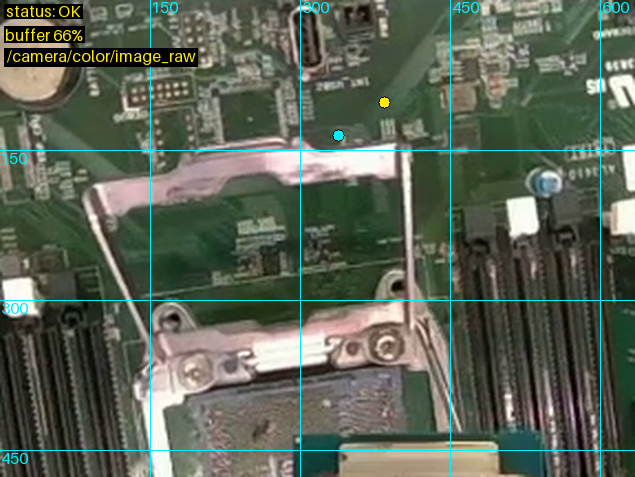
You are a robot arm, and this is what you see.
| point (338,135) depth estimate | 8.4 inches |
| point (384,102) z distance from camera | 8.4 inches |
